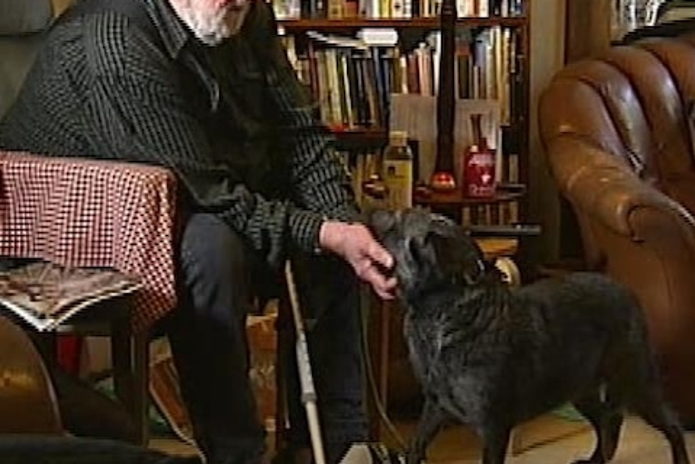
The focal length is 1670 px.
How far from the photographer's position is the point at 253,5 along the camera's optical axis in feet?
10.4

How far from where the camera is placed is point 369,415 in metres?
3.38

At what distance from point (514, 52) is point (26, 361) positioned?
2512 millimetres

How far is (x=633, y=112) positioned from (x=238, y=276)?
62.4 inches

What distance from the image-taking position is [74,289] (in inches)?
106

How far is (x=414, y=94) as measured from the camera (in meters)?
4.14

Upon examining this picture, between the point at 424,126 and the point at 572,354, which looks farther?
the point at 424,126

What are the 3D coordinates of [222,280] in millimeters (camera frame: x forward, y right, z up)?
(2821, -210, -82)

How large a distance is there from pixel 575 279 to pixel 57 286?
3.31 ft

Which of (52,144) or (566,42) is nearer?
(52,144)

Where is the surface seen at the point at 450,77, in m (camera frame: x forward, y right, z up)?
(3.89, 0.24, 0.36)

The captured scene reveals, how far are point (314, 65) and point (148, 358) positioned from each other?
1.43 metres

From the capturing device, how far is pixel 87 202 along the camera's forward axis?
2792 mm

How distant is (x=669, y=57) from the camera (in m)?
4.25

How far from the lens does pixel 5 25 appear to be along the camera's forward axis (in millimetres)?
3352

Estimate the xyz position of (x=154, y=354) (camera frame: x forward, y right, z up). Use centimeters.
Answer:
(382, -44, -28)

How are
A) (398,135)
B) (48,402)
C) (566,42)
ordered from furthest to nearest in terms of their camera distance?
1. (566,42)
2. (398,135)
3. (48,402)

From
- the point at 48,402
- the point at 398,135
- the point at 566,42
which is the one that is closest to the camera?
the point at 48,402

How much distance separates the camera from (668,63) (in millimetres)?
4226

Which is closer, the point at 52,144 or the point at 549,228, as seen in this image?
the point at 52,144

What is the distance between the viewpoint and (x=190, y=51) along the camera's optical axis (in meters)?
3.04

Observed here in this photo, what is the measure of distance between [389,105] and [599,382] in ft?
3.86

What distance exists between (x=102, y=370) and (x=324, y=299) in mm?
1197
